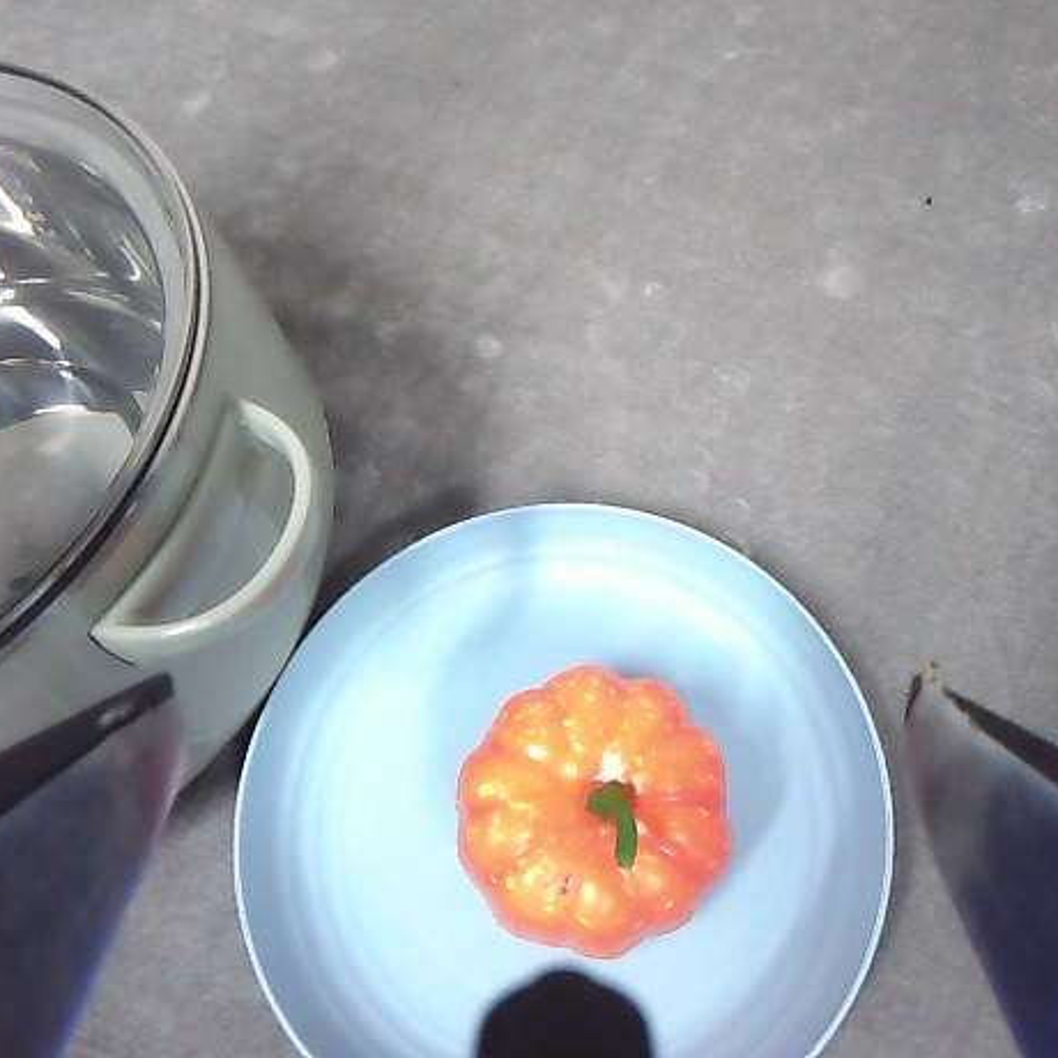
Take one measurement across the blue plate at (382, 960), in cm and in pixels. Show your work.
True size ≈ 20.0 cm
Edge pixels: (242, 780), (886, 780)
Size in pixels = 886 − 242 = 644 px
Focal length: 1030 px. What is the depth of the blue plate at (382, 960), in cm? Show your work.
Distance from the camera = focal length × true size ÷ size in pixels = 1030 × 20.0 ÷ 644 = 32.0 cm
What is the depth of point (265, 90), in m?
0.505
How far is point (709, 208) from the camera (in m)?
0.447
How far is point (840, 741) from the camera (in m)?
0.329
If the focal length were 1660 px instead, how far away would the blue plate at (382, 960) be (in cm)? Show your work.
Distance from the camera = focal length × true size ÷ size in pixels = 1660 × 20.0 ÷ 644 = 51.6 cm
